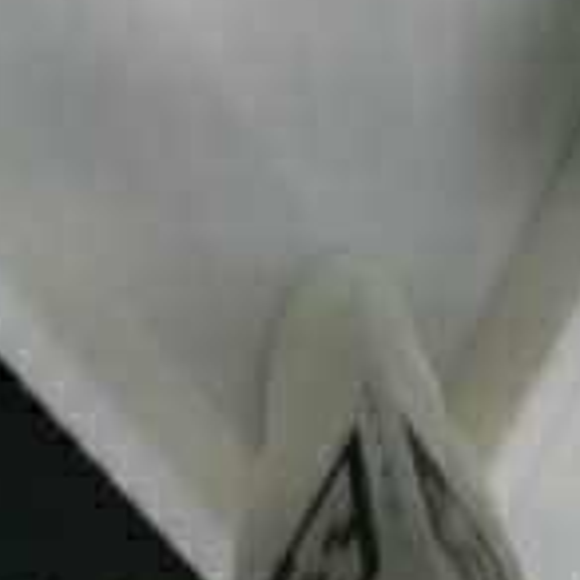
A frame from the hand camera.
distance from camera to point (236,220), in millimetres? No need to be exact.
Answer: 128 millimeters
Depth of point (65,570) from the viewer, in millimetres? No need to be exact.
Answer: 142 millimeters
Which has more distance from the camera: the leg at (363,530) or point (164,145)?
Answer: point (164,145)
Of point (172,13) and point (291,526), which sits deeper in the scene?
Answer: point (172,13)
